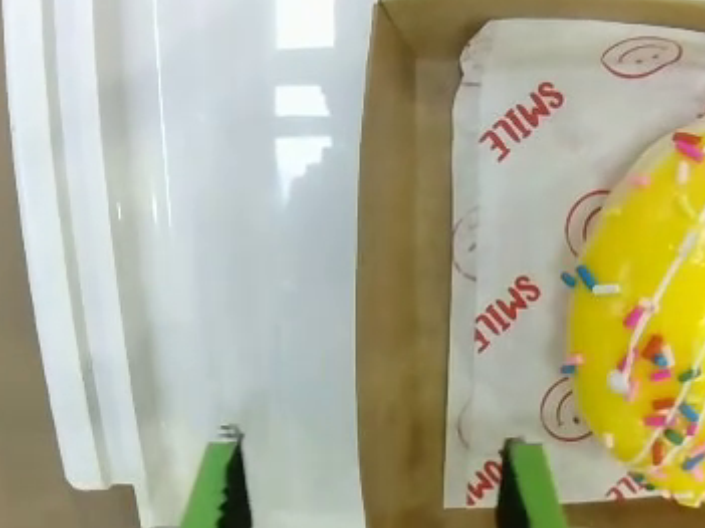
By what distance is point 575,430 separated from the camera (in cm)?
17.2

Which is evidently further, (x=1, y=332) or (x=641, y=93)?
(x=1, y=332)

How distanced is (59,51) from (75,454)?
0.289ft

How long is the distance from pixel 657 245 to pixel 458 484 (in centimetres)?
8.0

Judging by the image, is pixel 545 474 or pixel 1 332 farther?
pixel 1 332

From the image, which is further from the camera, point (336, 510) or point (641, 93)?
point (336, 510)

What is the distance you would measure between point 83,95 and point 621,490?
0.161m

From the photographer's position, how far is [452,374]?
6.62 inches

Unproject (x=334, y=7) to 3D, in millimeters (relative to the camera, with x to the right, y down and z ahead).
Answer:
(-4, -54, 147)

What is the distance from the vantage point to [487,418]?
0.561ft

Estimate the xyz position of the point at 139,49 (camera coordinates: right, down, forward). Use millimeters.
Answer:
(-45, -46, 147)

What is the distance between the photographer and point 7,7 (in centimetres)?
12.8

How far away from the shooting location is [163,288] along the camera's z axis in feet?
0.529

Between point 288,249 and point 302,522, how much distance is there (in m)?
0.072

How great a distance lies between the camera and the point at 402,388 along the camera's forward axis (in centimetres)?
16.0

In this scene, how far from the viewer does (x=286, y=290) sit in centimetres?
16.4

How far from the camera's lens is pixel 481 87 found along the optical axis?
15.1cm

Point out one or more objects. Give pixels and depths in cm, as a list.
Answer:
- cardboard tray (396, 308): 15.4 cm
